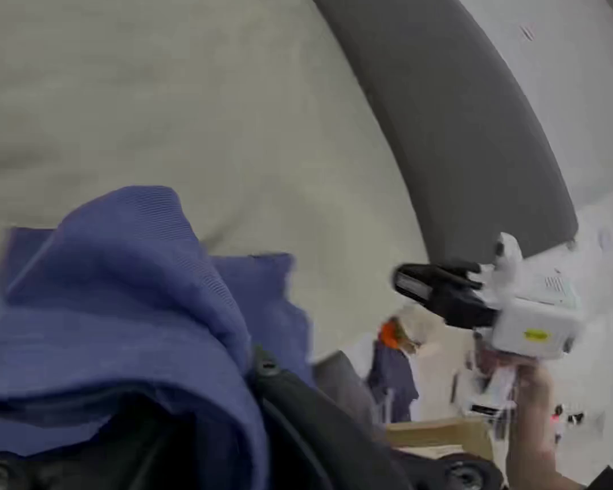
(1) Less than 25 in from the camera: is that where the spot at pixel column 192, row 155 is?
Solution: Yes.
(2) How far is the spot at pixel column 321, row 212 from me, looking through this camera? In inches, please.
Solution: Around 21.6 in.
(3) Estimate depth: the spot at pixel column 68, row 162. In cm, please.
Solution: Around 22.1 cm.
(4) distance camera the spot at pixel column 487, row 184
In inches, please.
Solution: Around 35.6 in.
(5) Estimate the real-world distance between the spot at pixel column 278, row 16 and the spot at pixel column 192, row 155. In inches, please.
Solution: Around 26.2 in.
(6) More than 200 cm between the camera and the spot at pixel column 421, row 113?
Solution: No.
